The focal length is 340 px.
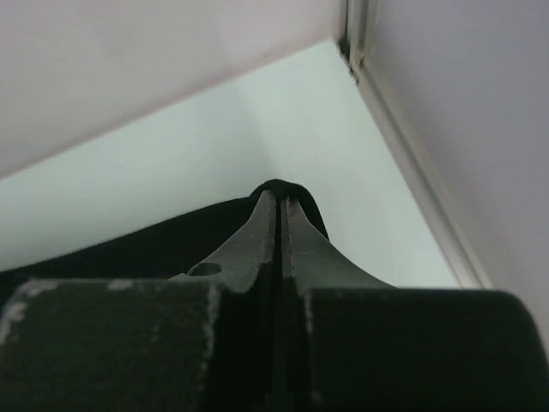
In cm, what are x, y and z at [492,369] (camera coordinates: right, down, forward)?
(2.0, 1.5, 3.1)

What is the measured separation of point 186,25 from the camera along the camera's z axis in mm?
297

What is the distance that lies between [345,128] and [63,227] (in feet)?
1.244

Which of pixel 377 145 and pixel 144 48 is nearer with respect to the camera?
pixel 144 48

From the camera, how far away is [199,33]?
312 millimetres

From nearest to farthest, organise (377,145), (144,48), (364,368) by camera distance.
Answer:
(364,368) → (144,48) → (377,145)

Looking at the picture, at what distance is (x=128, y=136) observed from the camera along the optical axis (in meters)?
0.419

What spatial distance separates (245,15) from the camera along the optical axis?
31.8 cm

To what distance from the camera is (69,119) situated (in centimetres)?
33.0

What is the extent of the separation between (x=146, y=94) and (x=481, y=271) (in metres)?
0.379

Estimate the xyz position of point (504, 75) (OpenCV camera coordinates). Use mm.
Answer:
(147, -86, 216)

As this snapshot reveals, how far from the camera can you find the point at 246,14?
31.8 centimetres

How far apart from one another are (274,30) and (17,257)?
419 mm

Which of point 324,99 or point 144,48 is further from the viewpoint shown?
point 324,99

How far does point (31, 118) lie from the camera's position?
1.008 feet

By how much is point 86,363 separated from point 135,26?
1.020 ft

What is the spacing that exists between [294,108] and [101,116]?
0.744 ft

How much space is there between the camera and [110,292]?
0.114 feet

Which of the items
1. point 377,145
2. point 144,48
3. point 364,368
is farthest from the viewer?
point 377,145

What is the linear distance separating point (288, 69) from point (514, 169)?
11.33 inches

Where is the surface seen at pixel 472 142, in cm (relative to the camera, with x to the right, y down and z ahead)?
(15.8, -5.3, 27.1)

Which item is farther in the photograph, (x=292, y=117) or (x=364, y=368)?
(x=292, y=117)

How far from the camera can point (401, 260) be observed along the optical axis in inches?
13.69
